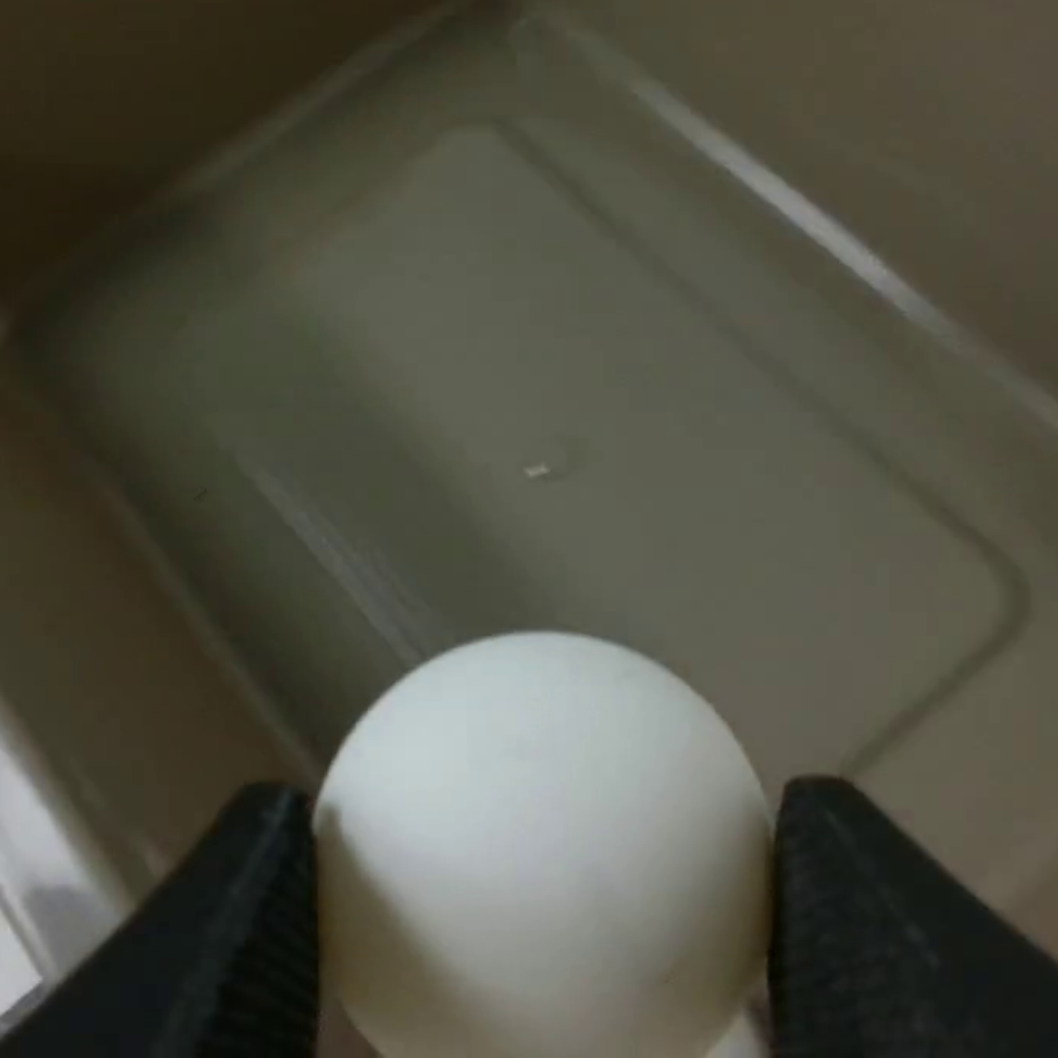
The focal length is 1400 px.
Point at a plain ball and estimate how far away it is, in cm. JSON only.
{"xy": [539, 807], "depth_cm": 10.7}
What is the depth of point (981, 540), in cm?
27.6
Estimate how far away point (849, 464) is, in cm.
28.7
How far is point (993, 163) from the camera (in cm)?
28.8
